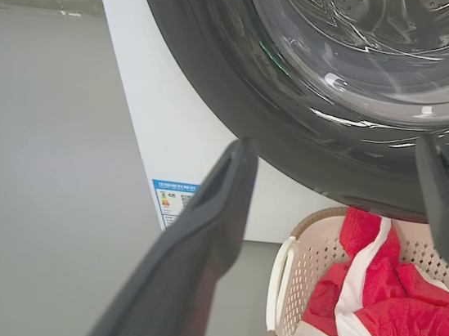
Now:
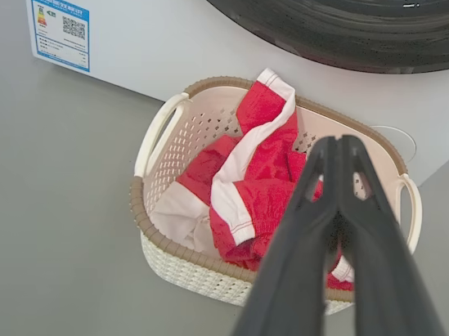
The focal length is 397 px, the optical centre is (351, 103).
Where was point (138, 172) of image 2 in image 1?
[270, 325]
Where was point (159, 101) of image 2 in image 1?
[270, 243]
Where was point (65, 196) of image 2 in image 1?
out of view
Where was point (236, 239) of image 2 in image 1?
out of view
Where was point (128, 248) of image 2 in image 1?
out of view
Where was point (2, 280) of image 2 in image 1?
out of view
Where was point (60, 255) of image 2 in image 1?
out of view
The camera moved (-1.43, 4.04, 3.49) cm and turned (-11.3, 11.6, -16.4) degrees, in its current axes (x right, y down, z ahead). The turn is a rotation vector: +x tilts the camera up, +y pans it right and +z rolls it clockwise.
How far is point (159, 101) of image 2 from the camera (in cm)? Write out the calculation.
Same point in image 1: (270, 243)
Lens distortion: small
With the camera's turn undone = (270, 243) rotated by (11.3, -11.6, 16.4) degrees = (161, 127)
Parallax in y = 127 - 101 = 26 px
Pixels from centre = 127 - 103 = 24 px
Depth = (focal length * move down - pixels from centre * move ahead) / parallax = (397 * 4.04 - 24 * 3.49) / 26 = (1603.88 - 83.76) / 26 = 1520.12 / 26 = 58.5 cm
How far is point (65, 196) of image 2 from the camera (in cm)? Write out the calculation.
Same point in image 1: out of view, so can't triangulate
Estimated depth ~ 44.3 cm
